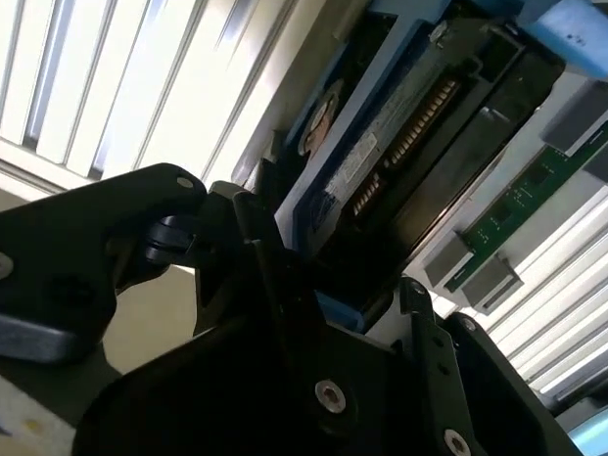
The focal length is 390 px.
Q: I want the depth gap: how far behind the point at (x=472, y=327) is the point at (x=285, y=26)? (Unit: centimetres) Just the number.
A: 8.4
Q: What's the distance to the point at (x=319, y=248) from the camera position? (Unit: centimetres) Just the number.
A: 11.3
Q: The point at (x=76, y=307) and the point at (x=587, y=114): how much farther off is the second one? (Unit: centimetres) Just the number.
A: 14.0
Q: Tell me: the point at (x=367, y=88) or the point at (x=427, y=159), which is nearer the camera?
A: point at (x=427, y=159)
